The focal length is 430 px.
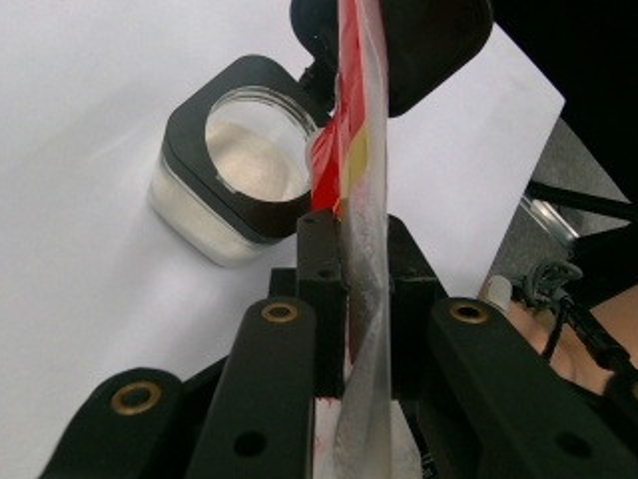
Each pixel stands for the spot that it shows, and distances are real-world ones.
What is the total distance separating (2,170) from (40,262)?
5.2 cm

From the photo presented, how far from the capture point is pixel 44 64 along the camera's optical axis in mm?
237

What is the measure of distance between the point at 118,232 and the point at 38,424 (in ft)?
0.331

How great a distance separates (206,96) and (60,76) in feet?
0.376

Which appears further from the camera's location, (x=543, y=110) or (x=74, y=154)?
(x=543, y=110)

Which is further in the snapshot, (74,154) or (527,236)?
(527,236)

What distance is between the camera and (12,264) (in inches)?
8.24

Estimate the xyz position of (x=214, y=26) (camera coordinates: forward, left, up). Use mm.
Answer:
(290, 71, 144)

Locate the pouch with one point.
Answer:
(361, 260)

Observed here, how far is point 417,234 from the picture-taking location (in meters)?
0.327

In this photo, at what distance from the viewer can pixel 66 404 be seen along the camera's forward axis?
20.6 centimetres

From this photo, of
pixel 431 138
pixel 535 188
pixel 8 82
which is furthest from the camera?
pixel 535 188

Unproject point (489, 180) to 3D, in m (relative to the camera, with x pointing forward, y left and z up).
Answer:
(0.372, -0.144, 0.050)

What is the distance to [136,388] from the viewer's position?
59 millimetres

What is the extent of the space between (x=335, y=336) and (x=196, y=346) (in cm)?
17.7

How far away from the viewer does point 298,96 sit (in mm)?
208

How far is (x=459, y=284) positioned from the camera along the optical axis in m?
0.334

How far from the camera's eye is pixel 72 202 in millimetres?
228
